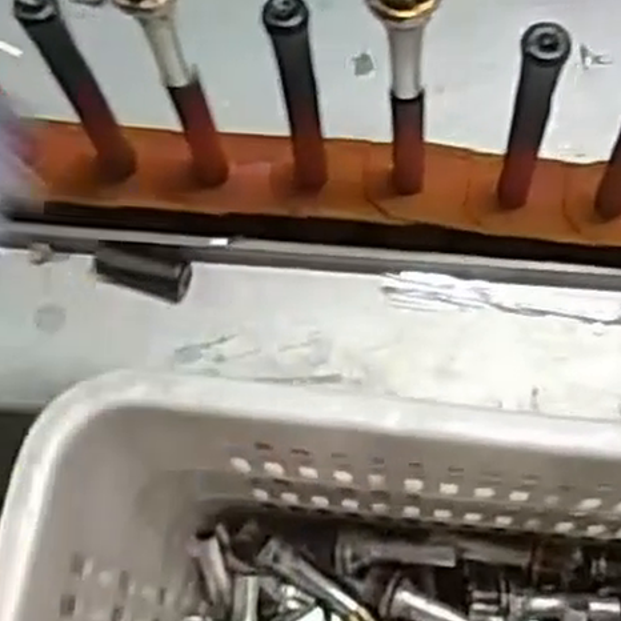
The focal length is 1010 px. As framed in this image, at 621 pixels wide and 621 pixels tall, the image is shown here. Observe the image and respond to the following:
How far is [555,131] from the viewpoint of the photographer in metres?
0.569

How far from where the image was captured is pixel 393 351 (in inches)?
19.97

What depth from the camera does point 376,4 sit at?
0.373 metres

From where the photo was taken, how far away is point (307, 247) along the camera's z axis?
0.547m

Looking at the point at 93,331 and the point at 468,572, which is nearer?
the point at 93,331

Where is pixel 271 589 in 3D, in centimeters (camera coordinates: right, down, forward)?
(-2.2, 16.1, 59.5)

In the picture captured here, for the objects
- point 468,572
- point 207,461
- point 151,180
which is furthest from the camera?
point 468,572

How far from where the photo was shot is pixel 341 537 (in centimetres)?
58.2

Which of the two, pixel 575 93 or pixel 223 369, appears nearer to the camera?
pixel 223 369

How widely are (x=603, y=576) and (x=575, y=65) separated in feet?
0.979

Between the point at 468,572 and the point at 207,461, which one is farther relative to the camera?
the point at 468,572

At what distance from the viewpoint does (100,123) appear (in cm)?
48.7

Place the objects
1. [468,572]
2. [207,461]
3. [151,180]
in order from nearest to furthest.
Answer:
[207,461], [151,180], [468,572]

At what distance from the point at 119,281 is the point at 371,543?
20.6 cm

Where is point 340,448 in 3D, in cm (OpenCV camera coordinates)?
(1.3, 5.8, 42.8)

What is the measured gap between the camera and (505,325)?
0.508m

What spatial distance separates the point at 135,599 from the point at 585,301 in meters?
0.275

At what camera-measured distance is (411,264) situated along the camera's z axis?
0.533 m

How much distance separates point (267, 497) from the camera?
1.844 feet

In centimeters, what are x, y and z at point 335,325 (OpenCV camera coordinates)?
(1.3, 0.7, 51.5)

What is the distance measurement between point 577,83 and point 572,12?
0.047 meters

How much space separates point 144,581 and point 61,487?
0.532 feet

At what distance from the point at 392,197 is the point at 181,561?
0.805 ft
